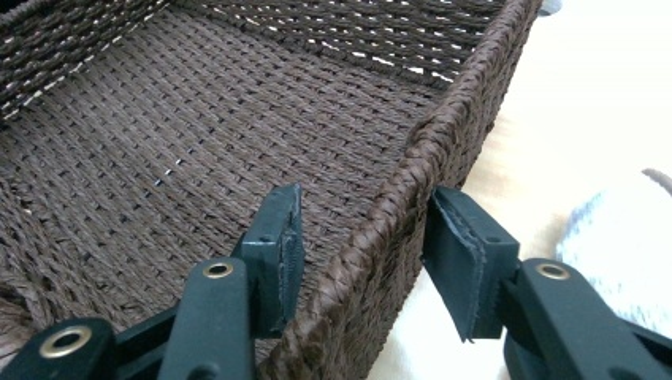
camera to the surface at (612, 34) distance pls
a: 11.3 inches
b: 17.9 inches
a
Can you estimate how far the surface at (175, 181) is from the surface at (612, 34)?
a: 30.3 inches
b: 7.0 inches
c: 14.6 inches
c
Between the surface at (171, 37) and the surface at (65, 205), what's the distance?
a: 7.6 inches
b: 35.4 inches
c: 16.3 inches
a
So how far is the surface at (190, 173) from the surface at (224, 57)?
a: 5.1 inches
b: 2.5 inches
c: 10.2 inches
a
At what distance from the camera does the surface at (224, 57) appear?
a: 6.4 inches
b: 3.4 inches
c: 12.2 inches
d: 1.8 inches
c
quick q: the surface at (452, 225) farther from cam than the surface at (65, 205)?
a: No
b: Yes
a
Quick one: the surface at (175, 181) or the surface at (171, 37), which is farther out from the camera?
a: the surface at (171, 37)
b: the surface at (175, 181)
a
